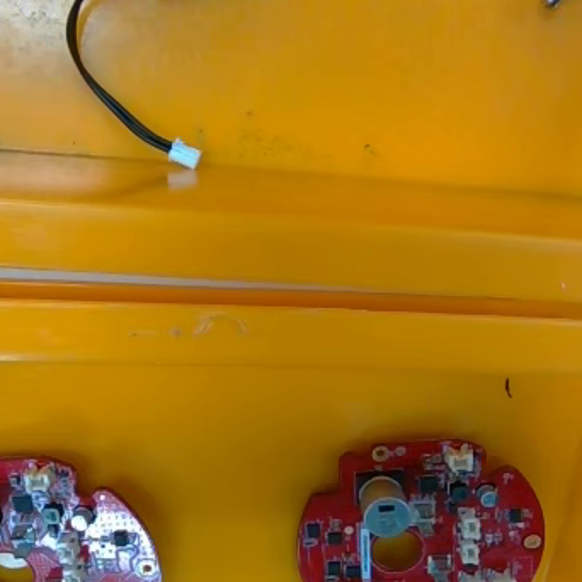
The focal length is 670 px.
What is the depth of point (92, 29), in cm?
18.6
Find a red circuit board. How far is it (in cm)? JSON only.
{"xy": [501, 528], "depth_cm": 24.4}
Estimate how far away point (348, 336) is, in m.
0.157
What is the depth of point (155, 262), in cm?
14.6
